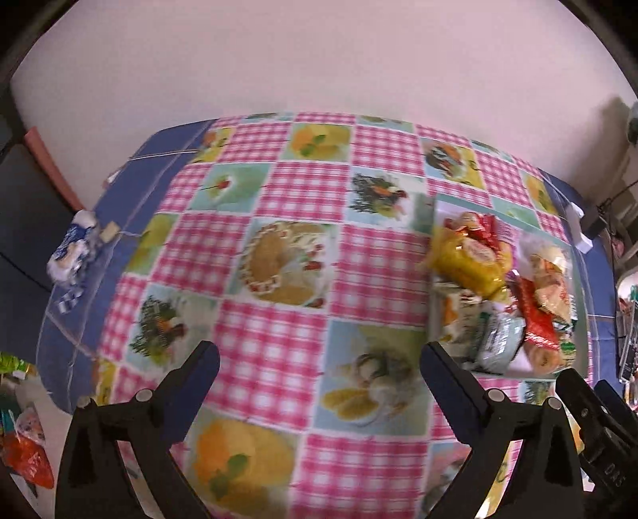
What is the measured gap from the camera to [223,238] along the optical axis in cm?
31.2

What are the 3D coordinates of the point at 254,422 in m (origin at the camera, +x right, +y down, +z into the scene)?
(-0.063, 0.148, 0.205)

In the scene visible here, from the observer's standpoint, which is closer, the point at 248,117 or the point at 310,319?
the point at 310,319

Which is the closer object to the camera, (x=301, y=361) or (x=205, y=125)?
(x=301, y=361)

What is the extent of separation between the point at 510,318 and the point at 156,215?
0.514 m

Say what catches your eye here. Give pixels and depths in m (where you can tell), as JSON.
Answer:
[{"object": "pale green packet", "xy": [499, 347], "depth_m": 0.184}, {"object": "crumpled blue-white wrapper", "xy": [72, 256]}, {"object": "tray", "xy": [434, 288], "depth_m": 0.249}]

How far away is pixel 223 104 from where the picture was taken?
0.450 meters

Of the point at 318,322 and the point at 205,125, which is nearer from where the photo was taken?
the point at 318,322

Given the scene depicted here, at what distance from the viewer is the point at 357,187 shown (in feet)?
1.119

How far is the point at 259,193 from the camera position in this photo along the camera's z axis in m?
0.347

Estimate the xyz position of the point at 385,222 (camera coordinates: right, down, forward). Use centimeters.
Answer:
(8.9, -6.8, 31.0)

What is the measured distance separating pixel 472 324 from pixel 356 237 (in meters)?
0.174

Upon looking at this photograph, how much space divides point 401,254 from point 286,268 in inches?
5.53

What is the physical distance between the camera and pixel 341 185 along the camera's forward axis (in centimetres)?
34.4

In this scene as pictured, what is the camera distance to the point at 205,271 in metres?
0.288

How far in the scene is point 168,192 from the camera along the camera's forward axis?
368 mm

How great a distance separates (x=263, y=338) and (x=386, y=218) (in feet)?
0.708

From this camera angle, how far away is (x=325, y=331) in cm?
24.9
